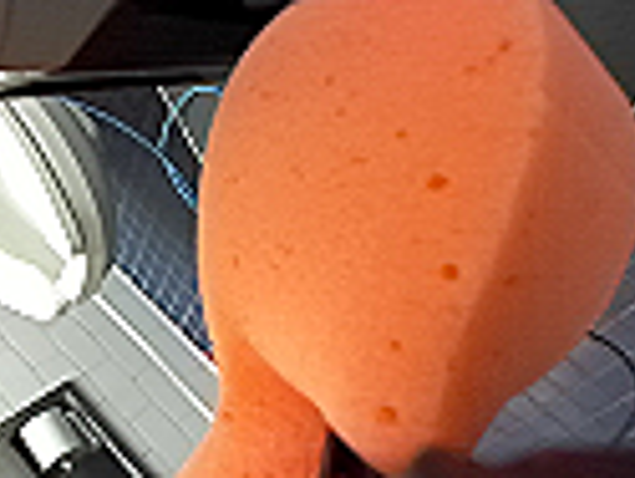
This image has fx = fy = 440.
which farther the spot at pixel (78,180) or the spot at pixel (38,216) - The spot at pixel (38,216).
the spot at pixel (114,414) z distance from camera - 42 inches.
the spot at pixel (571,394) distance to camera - 30 inches.
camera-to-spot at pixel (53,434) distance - 39 inches.
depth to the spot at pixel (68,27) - 5 inches.
